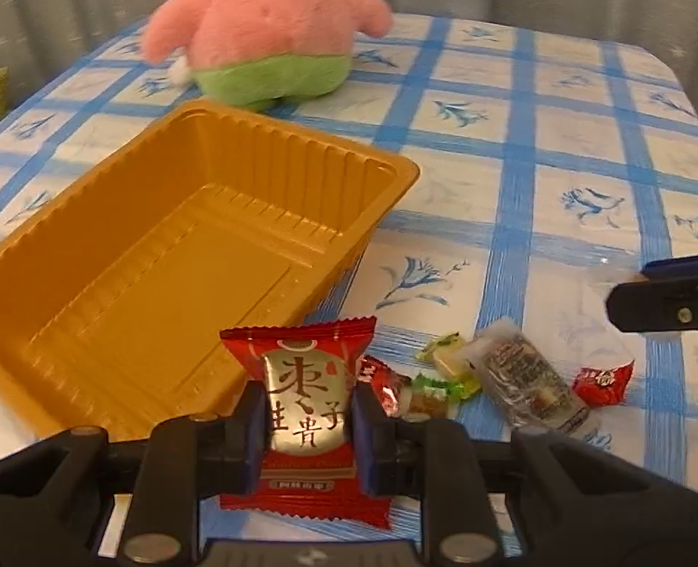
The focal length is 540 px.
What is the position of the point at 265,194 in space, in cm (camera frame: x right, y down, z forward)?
(-6.7, -7.1, 42.3)

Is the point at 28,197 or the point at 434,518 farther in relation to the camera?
the point at 28,197

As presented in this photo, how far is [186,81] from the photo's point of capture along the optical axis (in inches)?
22.26

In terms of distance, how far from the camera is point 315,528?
24.8 cm

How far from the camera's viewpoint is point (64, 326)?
34.7cm

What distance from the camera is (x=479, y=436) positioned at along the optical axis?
286mm

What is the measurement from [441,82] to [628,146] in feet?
0.70

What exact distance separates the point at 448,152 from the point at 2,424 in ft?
1.35

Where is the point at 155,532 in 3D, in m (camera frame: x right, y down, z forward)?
(-0.025, 0.033, 0.062)

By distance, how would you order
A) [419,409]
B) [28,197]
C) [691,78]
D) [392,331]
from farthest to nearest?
[691,78]
[28,197]
[392,331]
[419,409]

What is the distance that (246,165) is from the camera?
1.369 ft

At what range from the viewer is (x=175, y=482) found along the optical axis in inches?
2.98

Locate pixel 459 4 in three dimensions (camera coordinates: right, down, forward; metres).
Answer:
(0.160, -0.385, 0.670)

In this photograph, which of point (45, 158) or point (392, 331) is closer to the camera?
point (392, 331)

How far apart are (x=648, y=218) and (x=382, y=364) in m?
0.26

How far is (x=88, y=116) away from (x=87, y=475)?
1.895 ft

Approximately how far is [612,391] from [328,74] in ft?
1.26

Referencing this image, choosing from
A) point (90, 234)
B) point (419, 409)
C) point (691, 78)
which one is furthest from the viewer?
point (691, 78)

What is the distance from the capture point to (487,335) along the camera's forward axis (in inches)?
11.79

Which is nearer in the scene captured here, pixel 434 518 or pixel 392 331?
pixel 434 518

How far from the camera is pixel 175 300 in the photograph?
363mm

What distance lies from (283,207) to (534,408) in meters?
0.25

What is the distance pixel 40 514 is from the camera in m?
0.06
